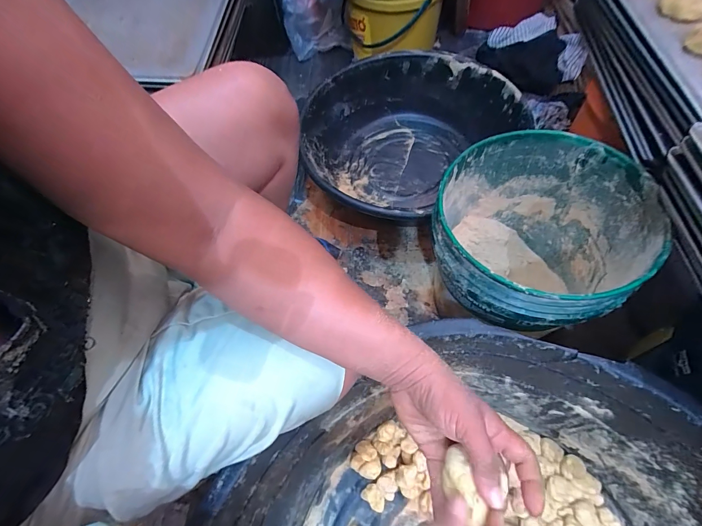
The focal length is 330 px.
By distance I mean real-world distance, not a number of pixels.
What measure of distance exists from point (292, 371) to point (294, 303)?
7.6 centimetres

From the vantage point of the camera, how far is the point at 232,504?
0.363 meters

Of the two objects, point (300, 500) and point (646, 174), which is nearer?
point (646, 174)

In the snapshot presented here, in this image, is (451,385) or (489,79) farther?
(489,79)

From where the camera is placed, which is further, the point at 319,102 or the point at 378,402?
the point at 319,102

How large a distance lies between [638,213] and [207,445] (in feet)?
1.988

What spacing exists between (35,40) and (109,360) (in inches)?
9.18

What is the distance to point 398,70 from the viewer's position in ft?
3.104

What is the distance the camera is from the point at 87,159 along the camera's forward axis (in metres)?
0.188

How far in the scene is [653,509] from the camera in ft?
1.478

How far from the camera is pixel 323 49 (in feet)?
4.007

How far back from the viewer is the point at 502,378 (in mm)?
495

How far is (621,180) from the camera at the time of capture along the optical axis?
18.79 inches

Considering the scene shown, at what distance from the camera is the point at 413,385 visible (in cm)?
28.4

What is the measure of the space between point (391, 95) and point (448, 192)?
1.969 ft

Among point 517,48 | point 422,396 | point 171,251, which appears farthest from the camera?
point 517,48

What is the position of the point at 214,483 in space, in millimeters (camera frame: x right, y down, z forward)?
(-153, 246, 363)

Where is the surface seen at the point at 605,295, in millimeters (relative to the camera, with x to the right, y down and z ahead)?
(295, 38, 376)

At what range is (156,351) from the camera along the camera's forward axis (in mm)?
305

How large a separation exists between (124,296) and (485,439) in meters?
0.344

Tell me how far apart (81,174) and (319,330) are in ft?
0.630

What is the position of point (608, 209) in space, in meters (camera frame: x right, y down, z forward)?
(0.406, -0.084, 0.513)

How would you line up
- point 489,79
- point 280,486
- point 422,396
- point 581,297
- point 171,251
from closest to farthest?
point 171,251
point 422,396
point 581,297
point 280,486
point 489,79
